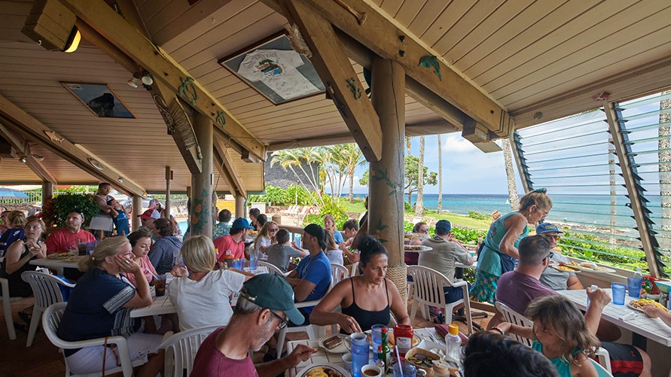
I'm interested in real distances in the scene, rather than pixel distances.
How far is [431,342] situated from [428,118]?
12.0 ft

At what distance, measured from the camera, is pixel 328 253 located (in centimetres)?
409

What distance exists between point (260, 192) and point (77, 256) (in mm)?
5477

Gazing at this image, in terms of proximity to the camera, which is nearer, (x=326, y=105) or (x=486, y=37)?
(x=486, y=37)

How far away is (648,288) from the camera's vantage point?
2863 millimetres

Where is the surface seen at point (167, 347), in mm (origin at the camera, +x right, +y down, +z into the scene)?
(-1041, 982, 1991)

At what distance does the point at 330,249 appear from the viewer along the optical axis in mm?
4135

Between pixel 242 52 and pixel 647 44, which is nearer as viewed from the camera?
pixel 647 44

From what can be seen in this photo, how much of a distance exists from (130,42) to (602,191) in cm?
555

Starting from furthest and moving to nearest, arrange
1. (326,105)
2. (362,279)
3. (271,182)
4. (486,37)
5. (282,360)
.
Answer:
(271,182), (326,105), (486,37), (362,279), (282,360)

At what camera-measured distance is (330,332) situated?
10.6ft

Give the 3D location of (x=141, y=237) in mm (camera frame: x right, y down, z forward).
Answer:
(-1822, 457, 2991)

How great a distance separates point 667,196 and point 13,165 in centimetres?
1459

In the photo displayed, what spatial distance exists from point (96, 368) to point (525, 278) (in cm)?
296

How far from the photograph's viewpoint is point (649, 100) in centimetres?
289

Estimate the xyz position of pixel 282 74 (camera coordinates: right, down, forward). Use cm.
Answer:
(-68, -146, 410)

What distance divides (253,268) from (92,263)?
5.13 feet

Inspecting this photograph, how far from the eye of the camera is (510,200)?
1464 centimetres

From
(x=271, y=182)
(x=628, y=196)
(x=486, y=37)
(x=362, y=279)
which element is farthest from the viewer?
(x=271, y=182)

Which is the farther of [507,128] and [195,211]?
[195,211]

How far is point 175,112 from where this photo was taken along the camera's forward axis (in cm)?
435

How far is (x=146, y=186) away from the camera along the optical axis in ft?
34.4

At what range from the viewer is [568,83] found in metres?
3.15
